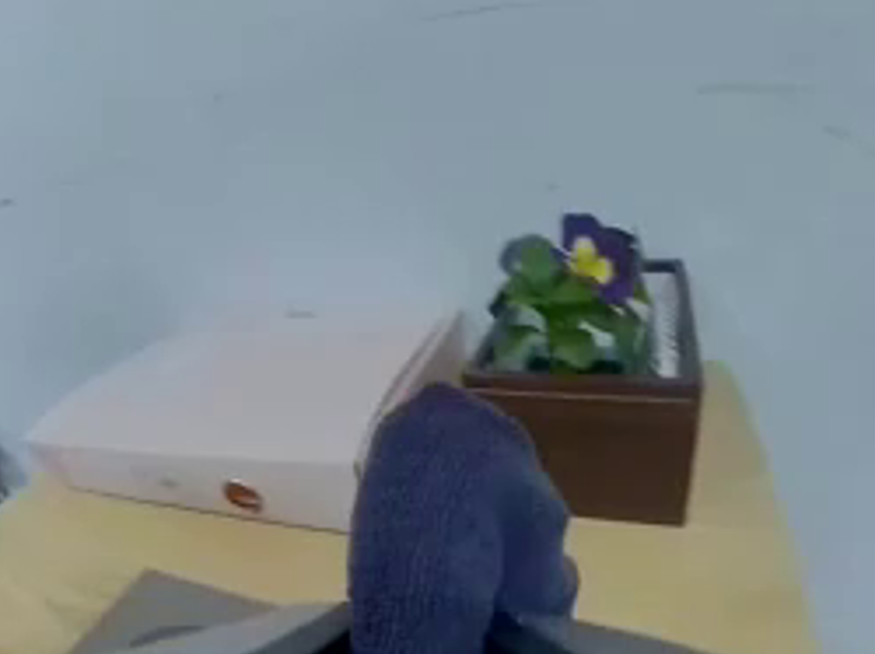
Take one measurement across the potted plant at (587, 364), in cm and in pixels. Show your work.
Physical size ≈ 12.4 cm
Opposite edges: (478, 349), (700, 381)
Apparent size = √((700 − 478)² + (381 − 349)²) = 224 px
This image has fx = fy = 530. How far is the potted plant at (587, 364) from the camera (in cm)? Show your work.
Distance = focal length × physical size / apparent size = 530 × 12.4 / 224 = 29.3 cm
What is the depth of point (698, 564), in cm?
25.4
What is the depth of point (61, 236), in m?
0.623
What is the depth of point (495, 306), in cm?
31.1
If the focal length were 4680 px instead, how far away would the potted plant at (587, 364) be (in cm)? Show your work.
Distance = focal length × physical size / apparent size = 4680 × 12.4 / 224 = 259.1 cm
